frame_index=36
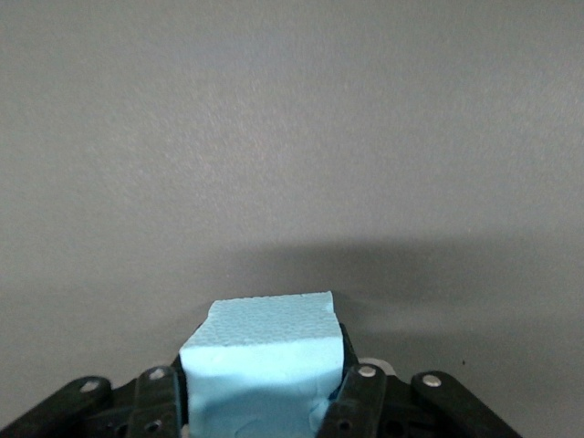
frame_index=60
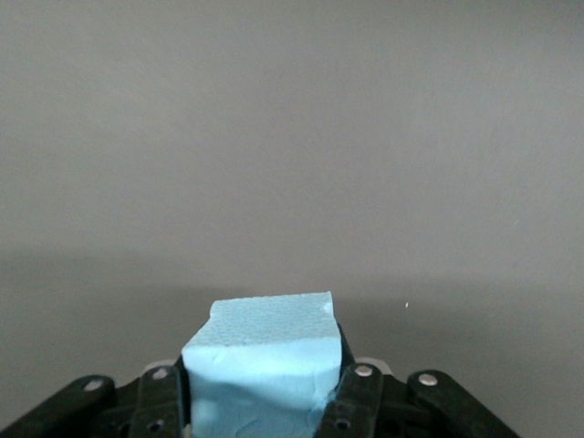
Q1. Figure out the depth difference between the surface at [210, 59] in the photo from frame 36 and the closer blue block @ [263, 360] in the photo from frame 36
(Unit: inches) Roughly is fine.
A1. 2 inches

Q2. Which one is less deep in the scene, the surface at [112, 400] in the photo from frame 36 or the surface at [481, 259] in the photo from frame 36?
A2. the surface at [112, 400] in the photo from frame 36

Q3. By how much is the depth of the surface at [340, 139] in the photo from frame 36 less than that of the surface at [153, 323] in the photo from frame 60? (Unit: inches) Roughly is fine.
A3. 5 inches

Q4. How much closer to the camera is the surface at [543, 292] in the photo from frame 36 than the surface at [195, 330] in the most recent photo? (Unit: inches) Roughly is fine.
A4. 5 inches

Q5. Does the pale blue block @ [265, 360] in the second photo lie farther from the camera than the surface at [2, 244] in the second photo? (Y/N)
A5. N

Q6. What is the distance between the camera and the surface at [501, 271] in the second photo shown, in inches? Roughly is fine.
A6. 12 inches

